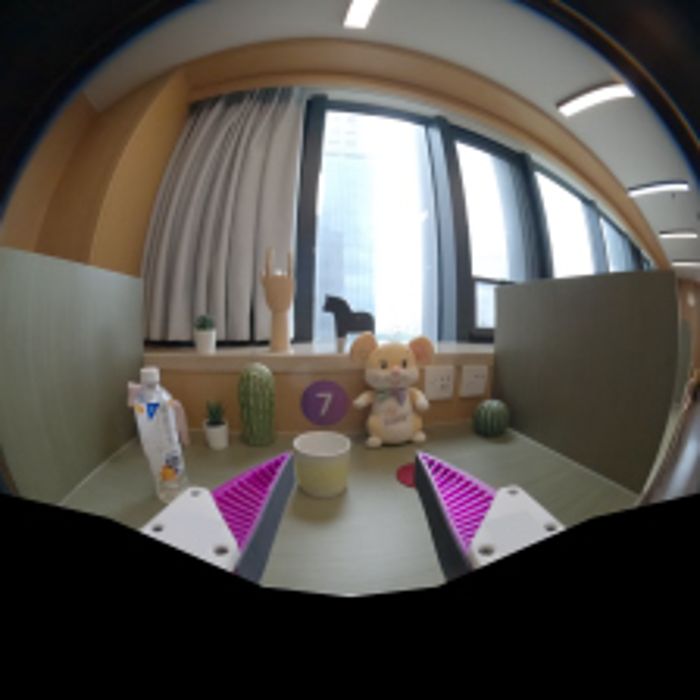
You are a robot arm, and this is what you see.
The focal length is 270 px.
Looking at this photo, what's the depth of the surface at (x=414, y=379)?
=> 592 millimeters
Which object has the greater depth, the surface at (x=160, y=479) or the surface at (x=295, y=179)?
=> the surface at (x=295, y=179)
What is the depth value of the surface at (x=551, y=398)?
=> 496 millimeters
